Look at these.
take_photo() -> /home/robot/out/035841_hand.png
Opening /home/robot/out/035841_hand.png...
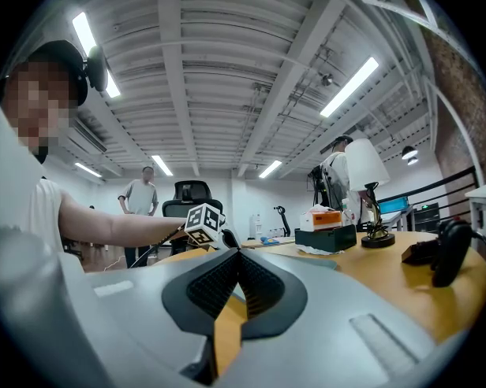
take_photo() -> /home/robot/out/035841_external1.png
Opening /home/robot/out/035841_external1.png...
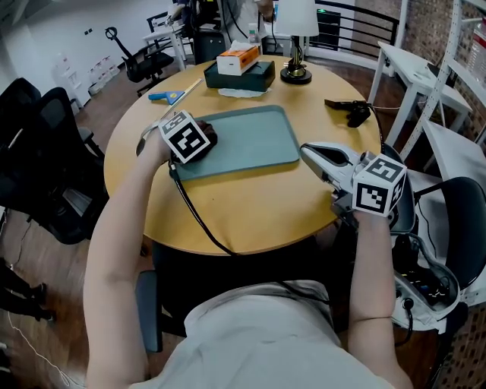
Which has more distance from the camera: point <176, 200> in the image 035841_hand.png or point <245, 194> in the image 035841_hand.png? Measured from the camera, the farther of point <245, 194> in the image 035841_hand.png and point <176, 200> in the image 035841_hand.png is point <245, 194> in the image 035841_hand.png.
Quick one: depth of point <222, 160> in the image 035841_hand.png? Point <222, 160> in the image 035841_hand.png appears at a camera distance of 3.92 meters.
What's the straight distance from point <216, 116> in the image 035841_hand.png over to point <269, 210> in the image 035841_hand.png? As the crow flies, point <216, 116> in the image 035841_hand.png to point <269, 210> in the image 035841_hand.png is 3.44 meters.
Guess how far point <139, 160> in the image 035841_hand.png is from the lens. Seen from the camera, point <139, 160> in the image 035841_hand.png lies at a depth of 2.97 meters.
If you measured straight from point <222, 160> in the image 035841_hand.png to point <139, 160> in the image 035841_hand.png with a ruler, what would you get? Going straight from point <222, 160> in the image 035841_hand.png to point <139, 160> in the image 035841_hand.png covers 2.74 meters.
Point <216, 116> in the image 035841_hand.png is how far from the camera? The z-distance from the camera to point <216, 116> in the image 035841_hand.png is 2.19 meters.
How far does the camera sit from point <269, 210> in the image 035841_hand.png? In camera coordinates, point <269, 210> in the image 035841_hand.png has a depth of 4.32 meters.
